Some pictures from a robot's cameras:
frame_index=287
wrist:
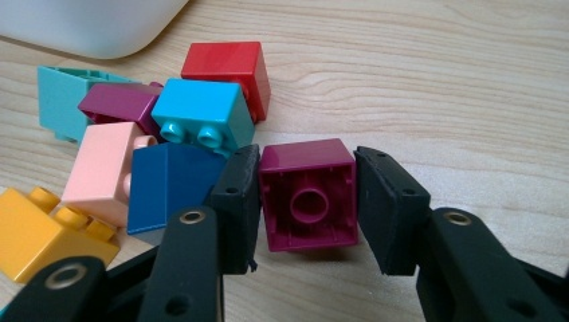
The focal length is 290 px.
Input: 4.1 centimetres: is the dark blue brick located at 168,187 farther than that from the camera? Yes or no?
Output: Yes
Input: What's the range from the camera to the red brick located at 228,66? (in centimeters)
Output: Around 11.9 centimetres
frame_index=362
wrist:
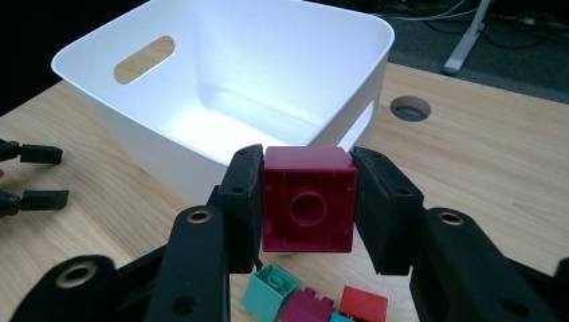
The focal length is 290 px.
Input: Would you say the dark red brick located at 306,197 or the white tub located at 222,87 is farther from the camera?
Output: The white tub
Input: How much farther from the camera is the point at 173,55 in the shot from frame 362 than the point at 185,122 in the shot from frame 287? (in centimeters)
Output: 24.2 centimetres
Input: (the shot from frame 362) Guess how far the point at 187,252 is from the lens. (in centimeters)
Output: Around 6.0 centimetres
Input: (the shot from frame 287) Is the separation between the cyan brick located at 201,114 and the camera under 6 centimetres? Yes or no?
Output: No
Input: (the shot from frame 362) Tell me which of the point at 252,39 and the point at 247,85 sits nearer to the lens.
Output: The point at 252,39
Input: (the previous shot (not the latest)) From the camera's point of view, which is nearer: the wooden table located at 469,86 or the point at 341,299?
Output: The point at 341,299
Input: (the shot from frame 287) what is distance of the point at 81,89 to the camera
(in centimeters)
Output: Around 12.6 centimetres
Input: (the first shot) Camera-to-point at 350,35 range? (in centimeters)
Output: Around 16.5 centimetres
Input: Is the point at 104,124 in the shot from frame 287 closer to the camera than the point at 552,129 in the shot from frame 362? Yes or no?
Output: Yes
